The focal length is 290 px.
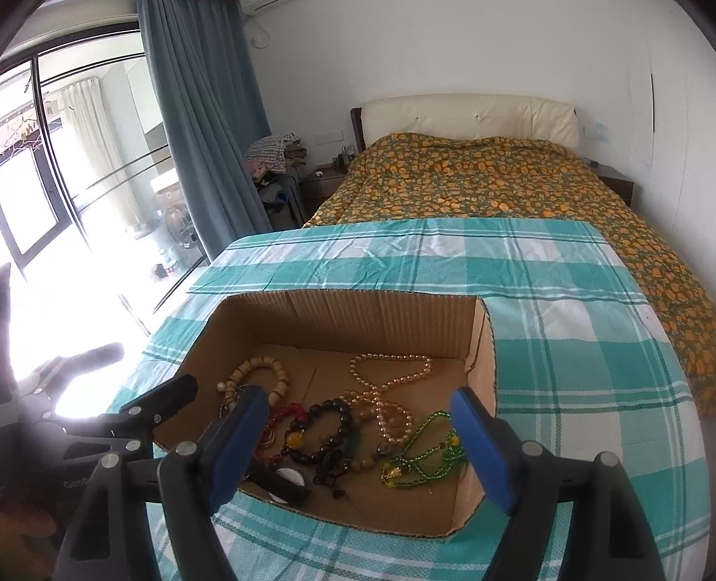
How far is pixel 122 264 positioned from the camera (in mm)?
2168

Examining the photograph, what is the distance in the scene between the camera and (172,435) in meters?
0.231

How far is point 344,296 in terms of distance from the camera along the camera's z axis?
288mm

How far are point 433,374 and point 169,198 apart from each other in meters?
2.731

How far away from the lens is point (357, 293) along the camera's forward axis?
0.925 ft

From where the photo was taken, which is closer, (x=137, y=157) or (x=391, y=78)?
(x=391, y=78)

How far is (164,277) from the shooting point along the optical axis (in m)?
2.581

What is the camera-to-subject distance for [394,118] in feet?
6.165

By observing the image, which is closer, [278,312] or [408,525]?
[408,525]

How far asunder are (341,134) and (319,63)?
675 millimetres

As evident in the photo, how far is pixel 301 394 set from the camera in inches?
12.19

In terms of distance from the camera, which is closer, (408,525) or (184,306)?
(408,525)

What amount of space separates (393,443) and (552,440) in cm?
15.5

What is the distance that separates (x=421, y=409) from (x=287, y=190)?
2.219 meters

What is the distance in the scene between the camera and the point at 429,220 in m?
0.590

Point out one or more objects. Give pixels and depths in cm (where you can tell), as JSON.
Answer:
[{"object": "dark bead bracelet", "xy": [325, 436]}, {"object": "pearl necklace", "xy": [392, 375]}, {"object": "green bead necklace", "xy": [425, 451]}, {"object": "blue curtain", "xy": [207, 123], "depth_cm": 140.8}, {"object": "wooden bead bracelet", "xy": [264, 375]}, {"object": "open cardboard box", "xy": [354, 318], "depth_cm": 30.5}]

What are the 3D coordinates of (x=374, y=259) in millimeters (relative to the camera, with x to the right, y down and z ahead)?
(29, -54, 503)

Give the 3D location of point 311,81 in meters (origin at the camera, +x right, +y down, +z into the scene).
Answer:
(-0.382, -1.732, 1.942)
